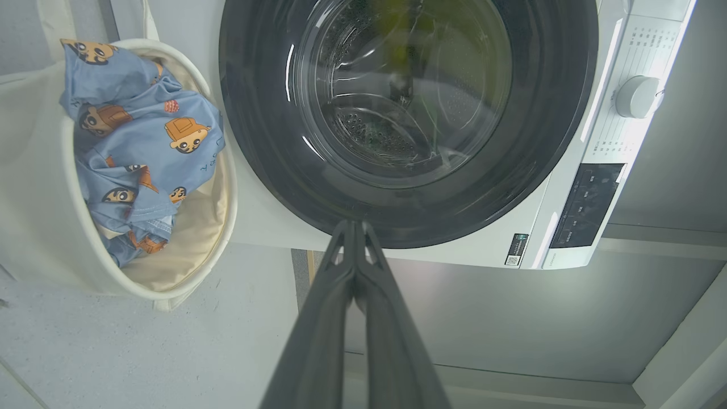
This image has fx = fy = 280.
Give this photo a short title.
Laundry Time at the Washer
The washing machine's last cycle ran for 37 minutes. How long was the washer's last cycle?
37 minutes
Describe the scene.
A white front-loading washing machine with a dark round door is seen from a gripper-mounted camera, with the view turned sideways. A cream basket beside it holds blue fabric printed with cartoon characters. The gripper's dark fingers reach in from the bottom edge.
Looking at this photo, what's the depth of the spot at (x=591, y=122) in mm? Answer in a sentence.
In this image, the depth of the spot at (x=591, y=122) is roughly 381 mm.
Guess how far the perforated steel drum located at (x=370, y=124) is from the lens. Give it in mm. Answer in a sentence.
The camera is separated from the perforated steel drum located at (x=370, y=124) by 459 mm.
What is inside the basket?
Blue cartoon-print fabric
